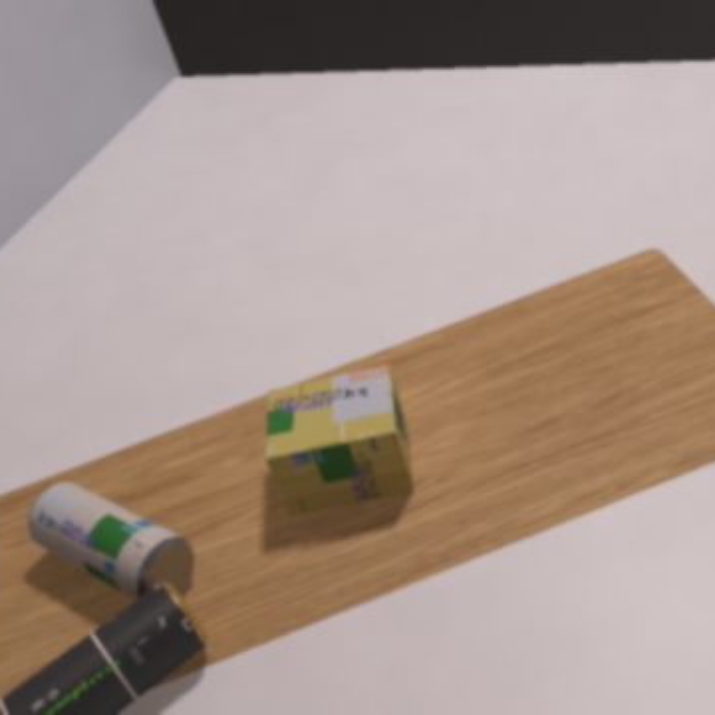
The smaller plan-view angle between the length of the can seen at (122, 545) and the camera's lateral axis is 37°.
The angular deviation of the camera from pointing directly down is 51°.
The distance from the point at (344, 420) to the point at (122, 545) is 0.18 m.
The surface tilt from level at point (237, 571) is 0°.
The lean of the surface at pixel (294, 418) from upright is 90°.
